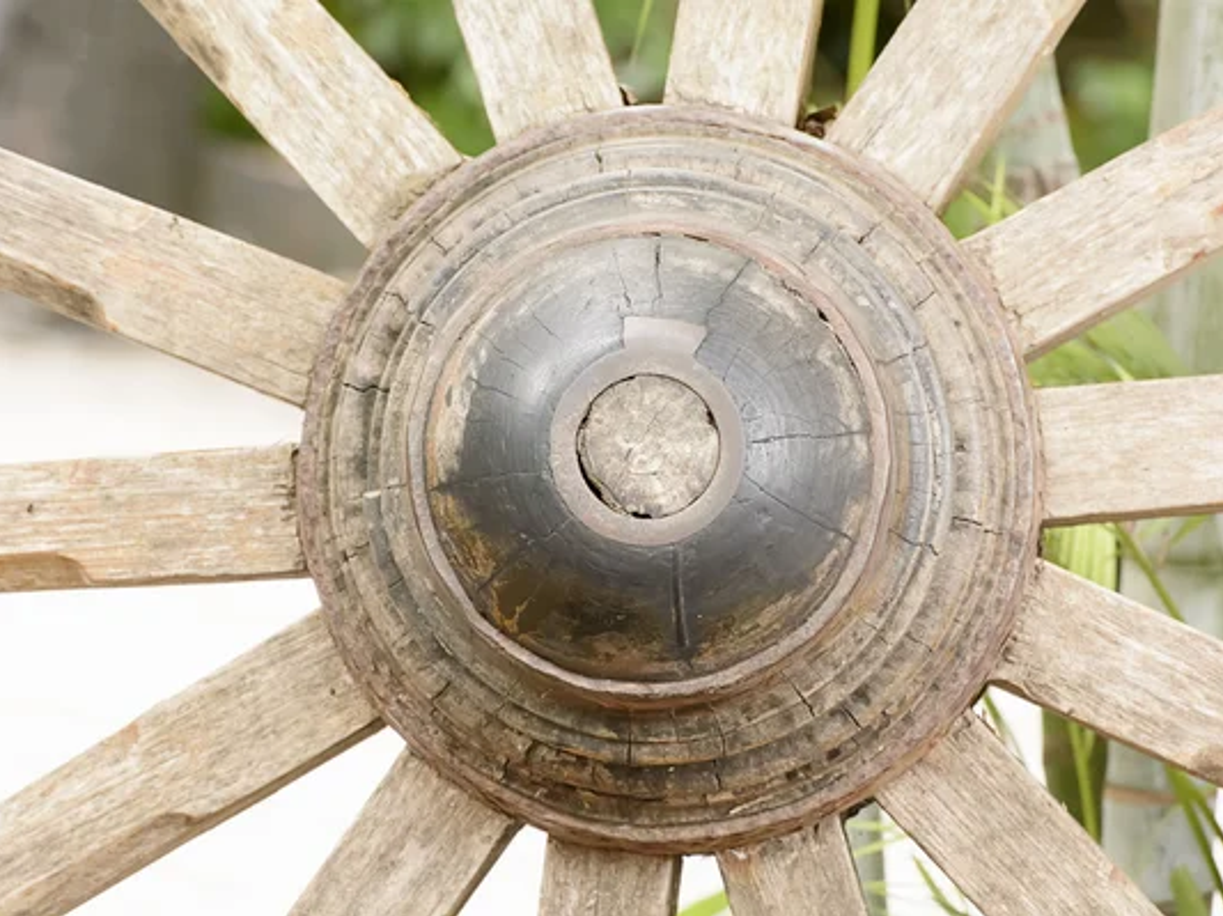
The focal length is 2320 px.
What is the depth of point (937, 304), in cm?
78.7
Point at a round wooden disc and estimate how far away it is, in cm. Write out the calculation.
Pixel: (671, 480)
Endpoints: (505, 150), (829, 811)
Apparent span = sqrt((829 - 505)^2 + (811 - 150)^2) = 736 px
Physical span: about 24.5 cm
Depth = focal length * physical span / apparent span = 2320 * 24.5 / 736 = 77.2 cm
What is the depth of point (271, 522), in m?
0.81
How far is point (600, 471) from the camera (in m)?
0.74
